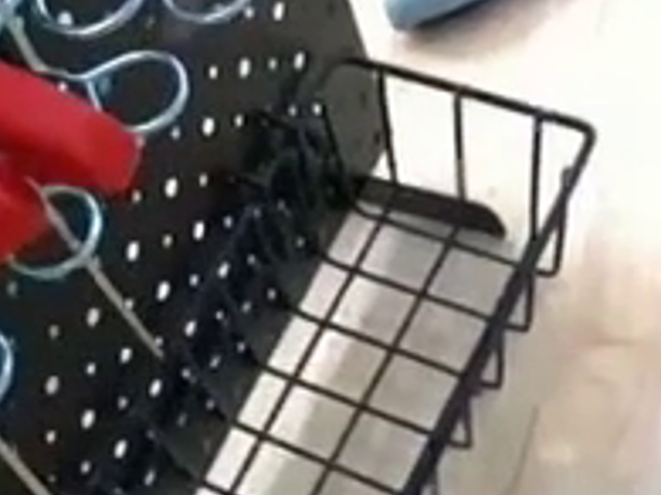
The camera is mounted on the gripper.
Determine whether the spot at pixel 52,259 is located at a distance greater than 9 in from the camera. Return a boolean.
true
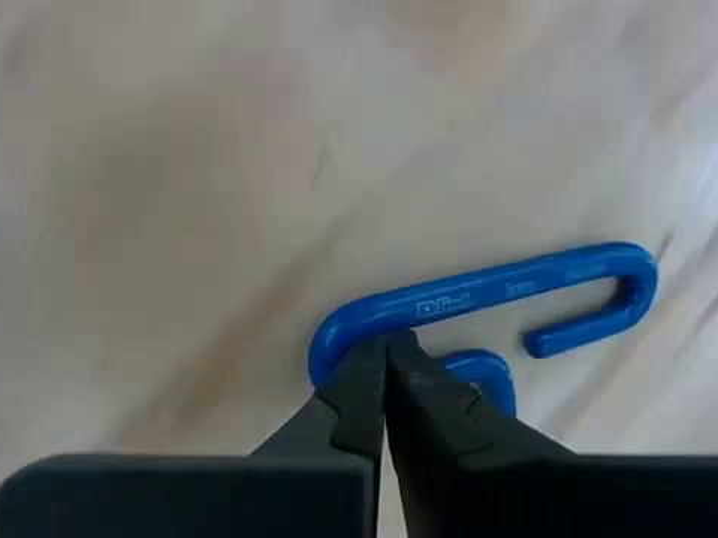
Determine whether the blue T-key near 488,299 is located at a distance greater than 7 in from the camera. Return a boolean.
false
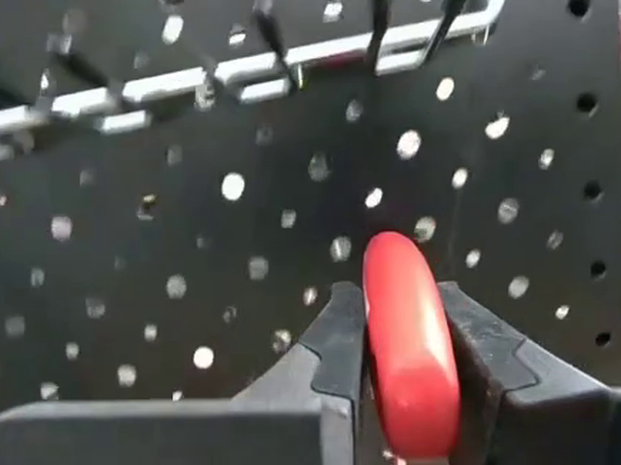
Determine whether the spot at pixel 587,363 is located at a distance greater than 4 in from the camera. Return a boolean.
true
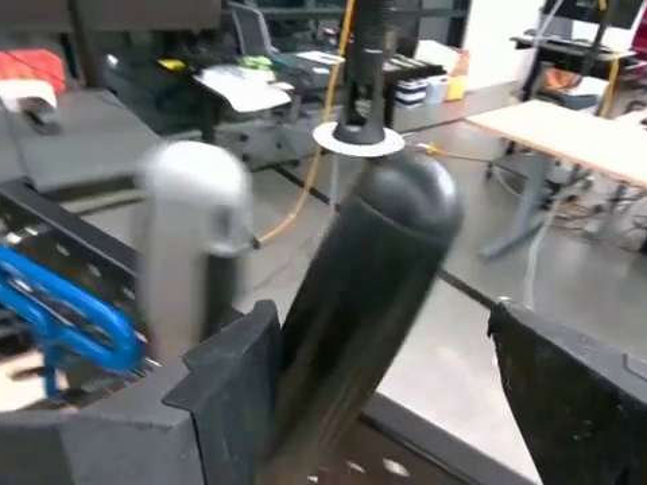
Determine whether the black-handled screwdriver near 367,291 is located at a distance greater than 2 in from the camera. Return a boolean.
true
